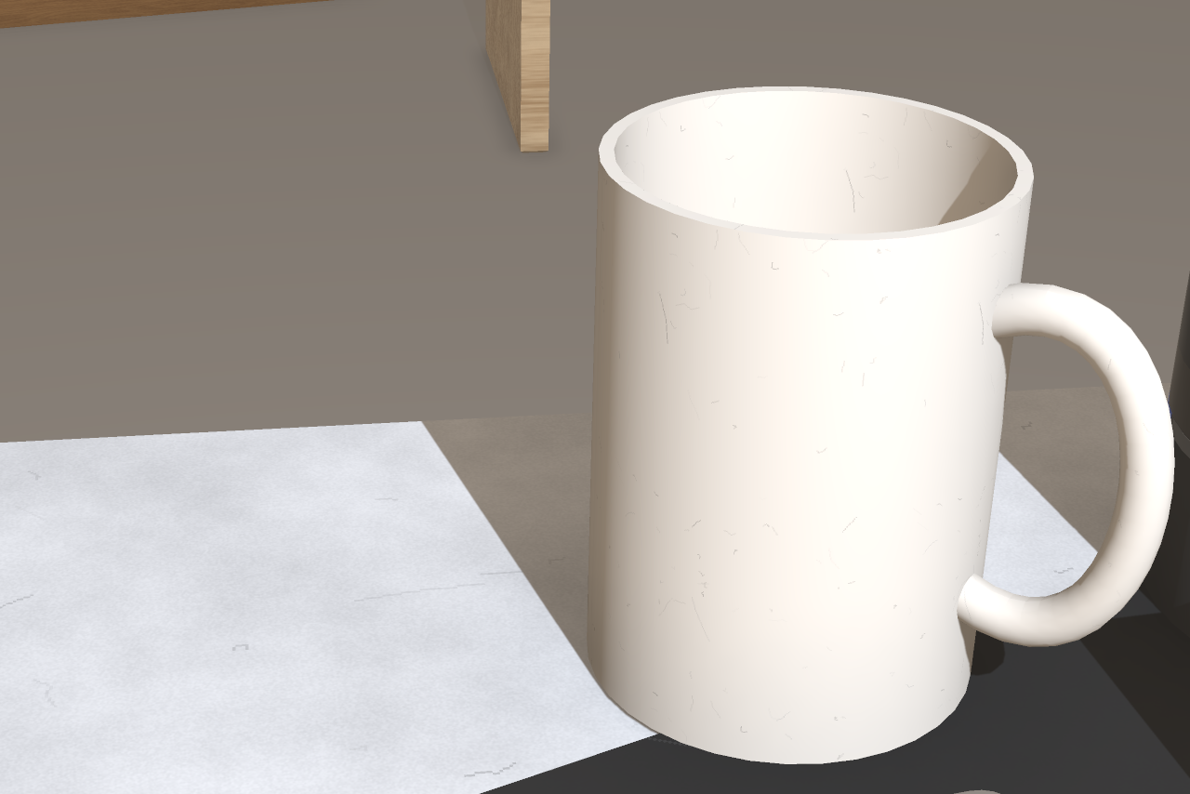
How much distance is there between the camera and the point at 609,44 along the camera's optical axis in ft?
11.72

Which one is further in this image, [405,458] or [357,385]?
[357,385]

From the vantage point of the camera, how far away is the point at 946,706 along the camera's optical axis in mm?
427

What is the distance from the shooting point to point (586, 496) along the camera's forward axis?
51.0cm

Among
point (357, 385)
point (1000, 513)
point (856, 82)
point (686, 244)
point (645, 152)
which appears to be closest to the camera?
point (686, 244)

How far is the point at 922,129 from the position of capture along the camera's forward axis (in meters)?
0.43

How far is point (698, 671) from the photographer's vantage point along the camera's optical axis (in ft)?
1.34

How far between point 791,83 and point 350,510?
298.0 cm

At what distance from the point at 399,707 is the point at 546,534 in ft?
0.25

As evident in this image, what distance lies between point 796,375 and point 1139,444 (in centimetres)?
6.5

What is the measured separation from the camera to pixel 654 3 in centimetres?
379.7

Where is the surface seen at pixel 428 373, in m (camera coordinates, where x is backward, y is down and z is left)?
(-2.426, -0.028, 0.197)

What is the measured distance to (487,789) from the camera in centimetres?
40.6

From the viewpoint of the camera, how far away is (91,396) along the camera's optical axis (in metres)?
2.35

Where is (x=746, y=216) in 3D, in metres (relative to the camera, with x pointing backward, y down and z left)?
(-0.445, -0.039, -0.033)

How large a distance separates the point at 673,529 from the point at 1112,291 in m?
2.38

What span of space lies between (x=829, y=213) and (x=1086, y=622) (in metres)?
0.10

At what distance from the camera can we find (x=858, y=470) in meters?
0.38

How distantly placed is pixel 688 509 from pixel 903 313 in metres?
0.06

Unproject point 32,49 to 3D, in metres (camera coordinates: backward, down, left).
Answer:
(-3.474, -0.586, 0.950)

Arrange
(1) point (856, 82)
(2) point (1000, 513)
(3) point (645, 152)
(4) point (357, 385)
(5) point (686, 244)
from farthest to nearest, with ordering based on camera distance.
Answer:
1. (1) point (856, 82)
2. (4) point (357, 385)
3. (2) point (1000, 513)
4. (3) point (645, 152)
5. (5) point (686, 244)

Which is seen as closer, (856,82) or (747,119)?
(747,119)
